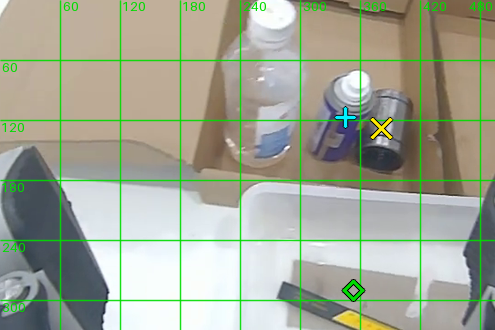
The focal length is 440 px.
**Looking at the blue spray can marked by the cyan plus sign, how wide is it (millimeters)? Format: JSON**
{"result_mm": 43}

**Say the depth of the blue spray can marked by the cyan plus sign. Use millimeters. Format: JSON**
{"result_mm": 380}

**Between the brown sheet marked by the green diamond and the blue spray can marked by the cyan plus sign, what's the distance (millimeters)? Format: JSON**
{"result_mm": 155}

